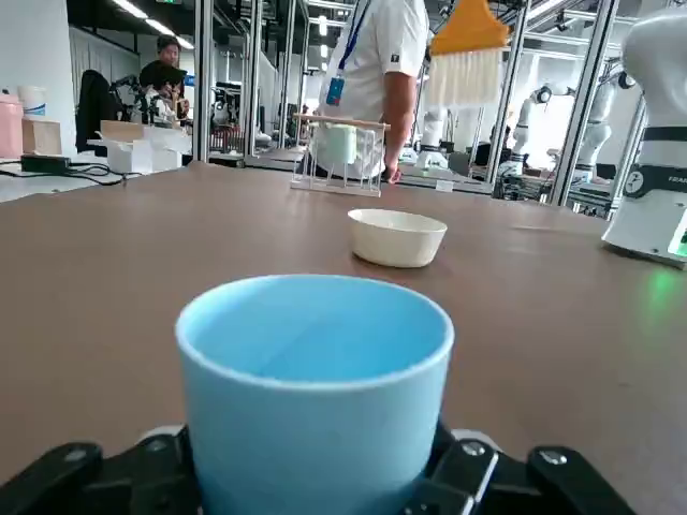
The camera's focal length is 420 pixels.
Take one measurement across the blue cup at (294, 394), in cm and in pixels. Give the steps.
Physical span ≈ 5.5 cm
Endpoints: (186, 394), (441, 394)
Span in the image = 441 - 186 = 255 px
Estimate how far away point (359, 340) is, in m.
0.137
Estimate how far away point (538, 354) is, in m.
0.300
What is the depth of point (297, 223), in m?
0.626
